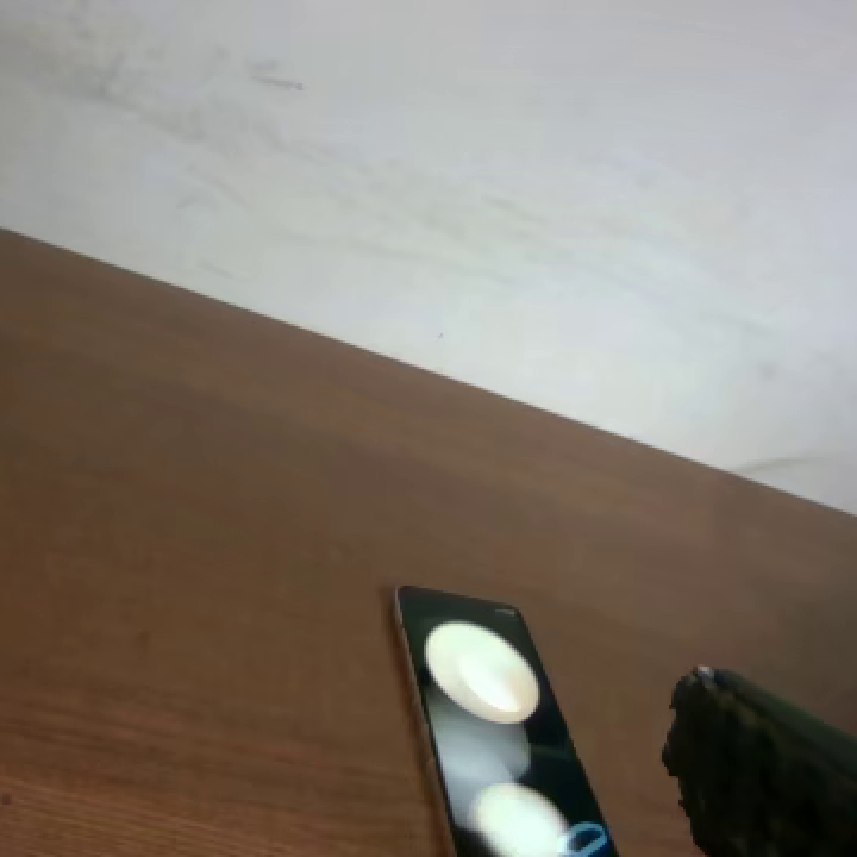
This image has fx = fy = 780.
How far apart are the jaw tips and the phone at (522, 805)? Give it in cm. 24.6 centimeters.
